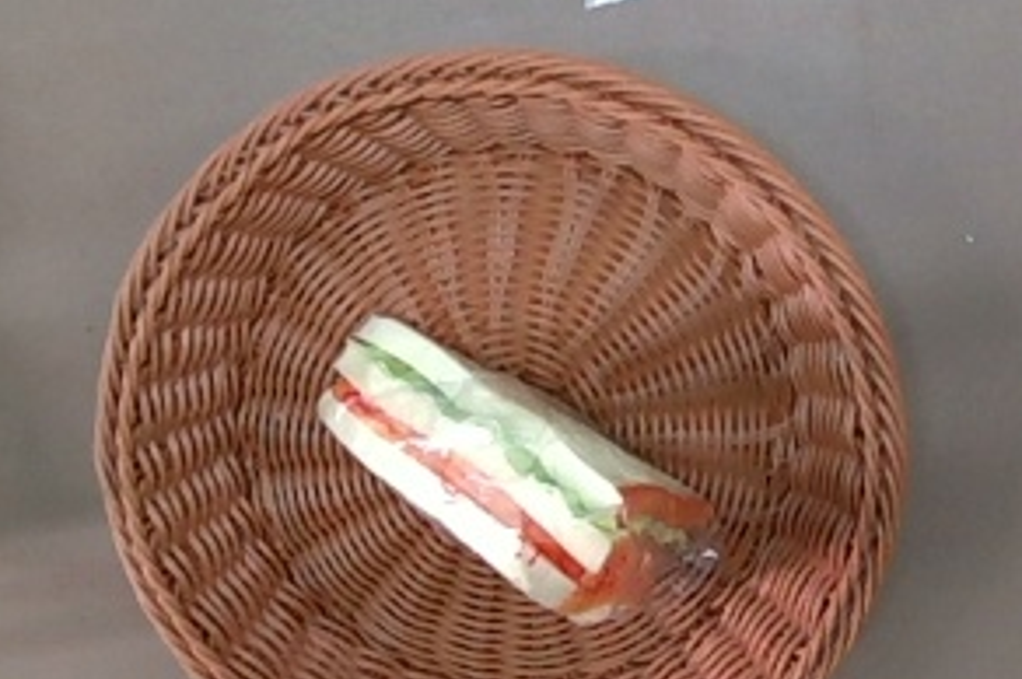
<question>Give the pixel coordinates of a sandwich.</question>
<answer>column 509, row 470</answer>
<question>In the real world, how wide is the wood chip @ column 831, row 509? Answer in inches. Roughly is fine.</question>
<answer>I can't spot any wood chip.</answer>
